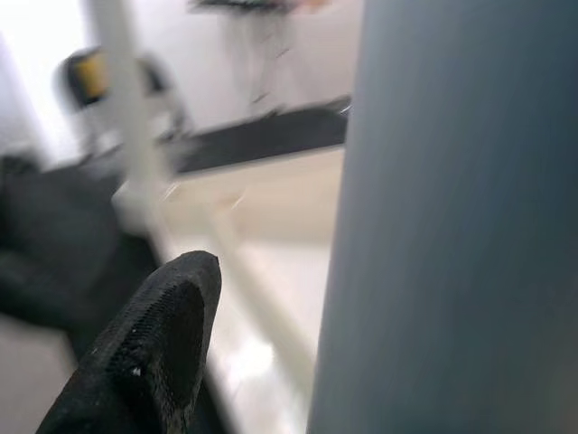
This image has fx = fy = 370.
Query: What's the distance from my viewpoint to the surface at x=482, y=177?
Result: 0.046 m
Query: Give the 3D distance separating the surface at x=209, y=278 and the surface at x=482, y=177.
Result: 0.066 m
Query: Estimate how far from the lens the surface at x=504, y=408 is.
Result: 0.054 m
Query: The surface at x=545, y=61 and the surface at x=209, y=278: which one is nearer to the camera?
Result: The surface at x=545, y=61
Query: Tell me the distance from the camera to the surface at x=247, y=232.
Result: 0.374 m
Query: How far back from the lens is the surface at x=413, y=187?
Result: 0.053 m
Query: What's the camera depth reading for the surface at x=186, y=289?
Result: 0.080 m
